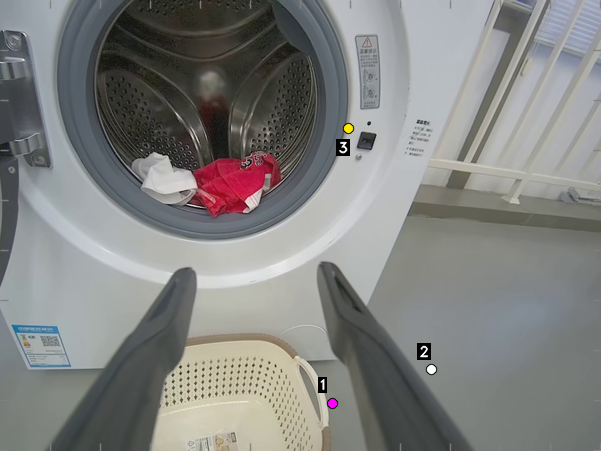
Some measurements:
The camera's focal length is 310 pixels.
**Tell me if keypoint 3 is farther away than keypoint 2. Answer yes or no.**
No

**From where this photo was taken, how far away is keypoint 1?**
21.4 inches

